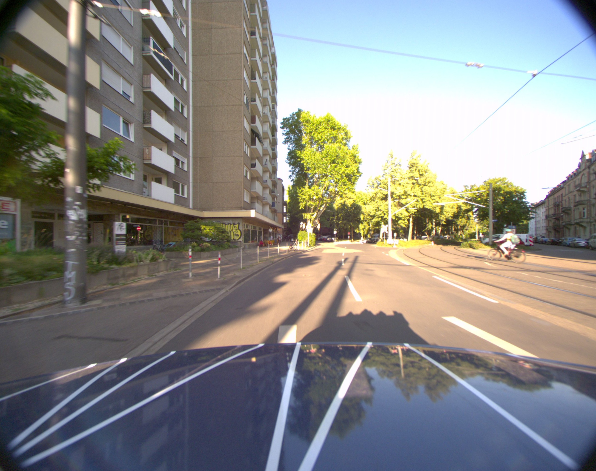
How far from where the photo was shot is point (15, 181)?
16.6 feet

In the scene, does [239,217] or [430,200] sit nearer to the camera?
[239,217]

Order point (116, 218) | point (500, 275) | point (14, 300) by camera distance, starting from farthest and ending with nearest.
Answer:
point (116, 218)
point (500, 275)
point (14, 300)

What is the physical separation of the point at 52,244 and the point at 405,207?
40.7 meters

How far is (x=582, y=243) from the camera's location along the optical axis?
28211mm

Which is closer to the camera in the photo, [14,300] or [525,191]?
[14,300]

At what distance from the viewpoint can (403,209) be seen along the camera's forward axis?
35196 millimetres

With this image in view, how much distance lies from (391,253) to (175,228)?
866 inches

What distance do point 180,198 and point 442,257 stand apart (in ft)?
73.5

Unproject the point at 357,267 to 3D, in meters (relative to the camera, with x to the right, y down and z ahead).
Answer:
(2.93, 1.49, 10.41)

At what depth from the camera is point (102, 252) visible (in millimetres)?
6741

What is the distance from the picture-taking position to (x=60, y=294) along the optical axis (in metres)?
4.35

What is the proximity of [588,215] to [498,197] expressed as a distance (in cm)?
2125

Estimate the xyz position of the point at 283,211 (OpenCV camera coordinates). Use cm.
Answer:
(-478, -820, 6501)

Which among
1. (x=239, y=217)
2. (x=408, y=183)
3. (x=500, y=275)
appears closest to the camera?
(x=500, y=275)

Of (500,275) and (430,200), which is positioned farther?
(430,200)

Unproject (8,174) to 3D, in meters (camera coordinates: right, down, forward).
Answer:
(-7.44, -1.63, 5.35)

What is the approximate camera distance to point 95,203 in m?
12.3

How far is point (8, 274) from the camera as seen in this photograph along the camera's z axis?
4468 mm

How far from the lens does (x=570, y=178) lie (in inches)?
2078

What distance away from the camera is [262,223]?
3082 cm

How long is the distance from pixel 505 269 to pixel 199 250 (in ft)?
53.9

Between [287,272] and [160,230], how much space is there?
14.1 meters
